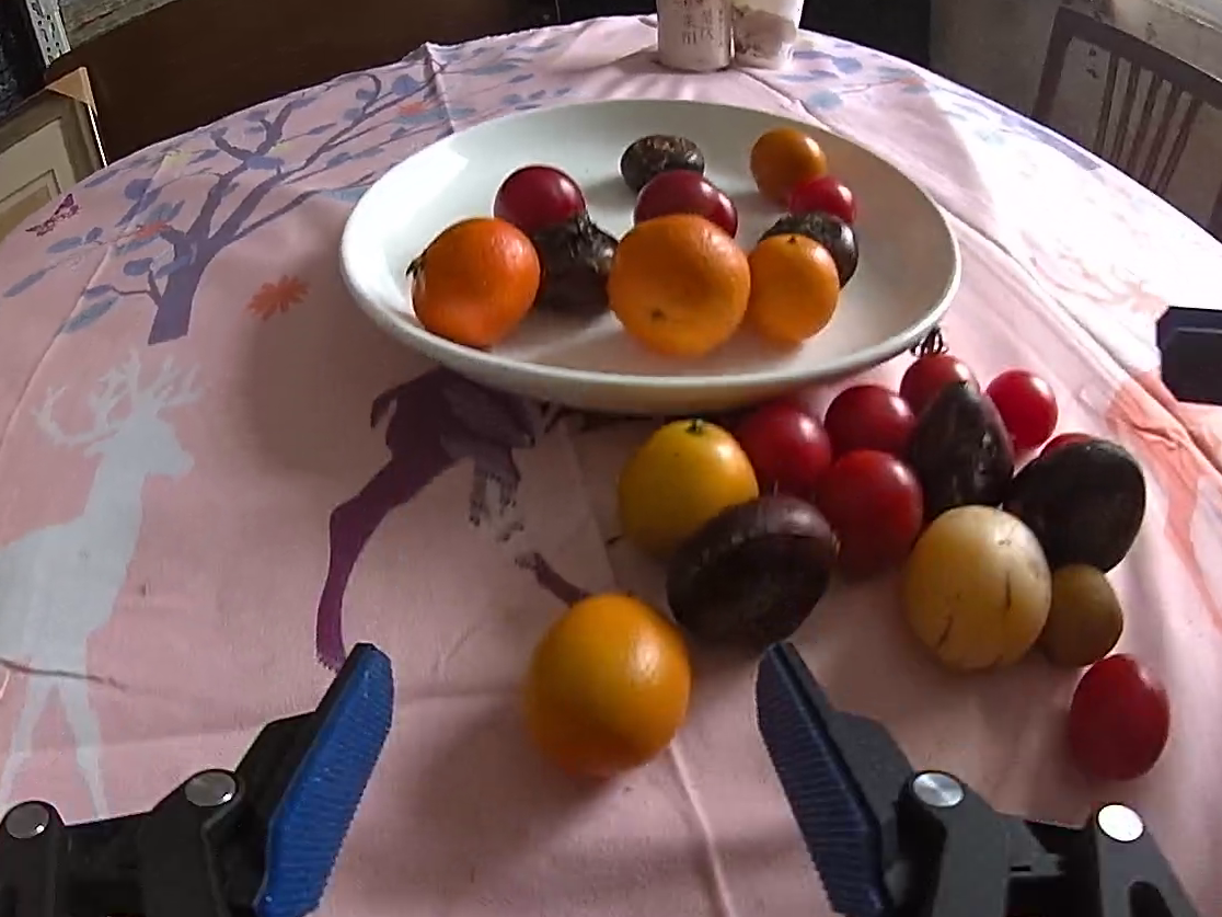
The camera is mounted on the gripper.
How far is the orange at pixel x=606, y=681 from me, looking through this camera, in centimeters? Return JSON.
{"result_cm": 13.0}
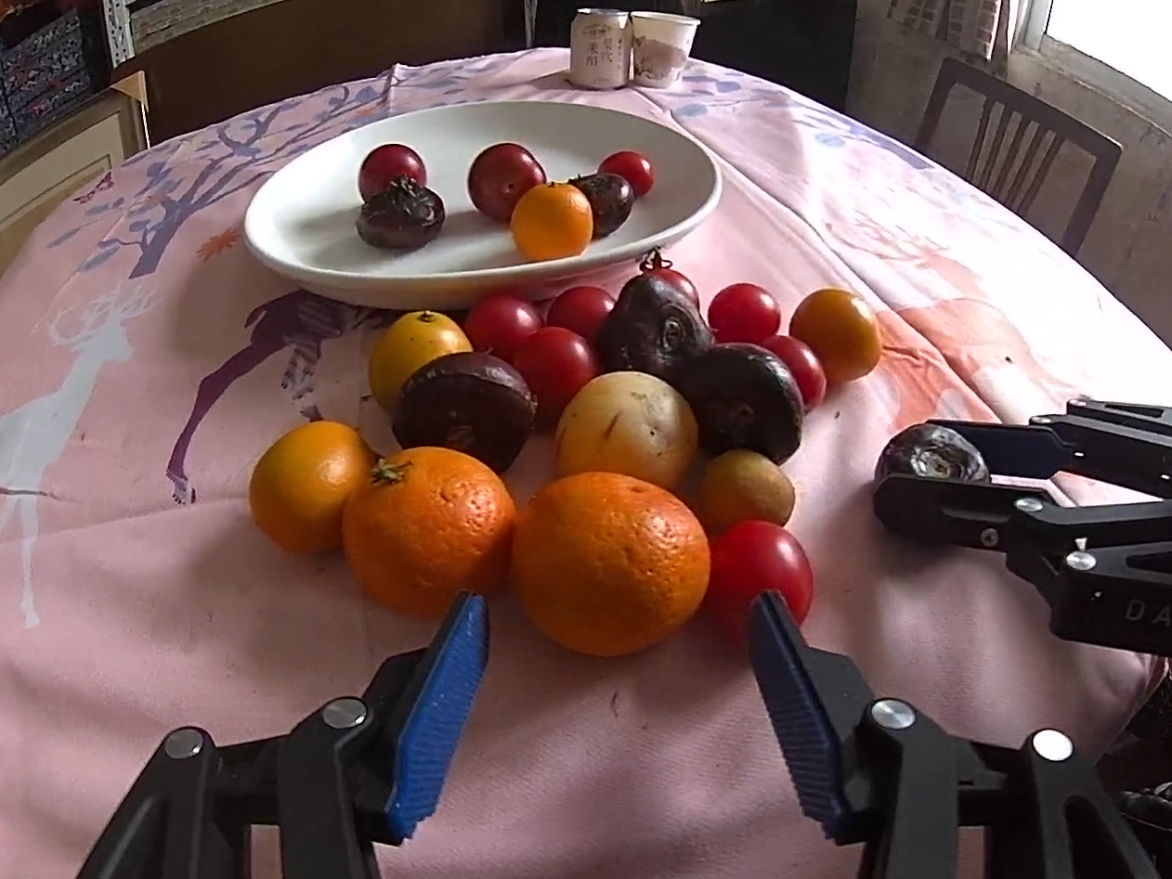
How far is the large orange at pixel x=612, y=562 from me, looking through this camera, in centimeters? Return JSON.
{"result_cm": 12.0}
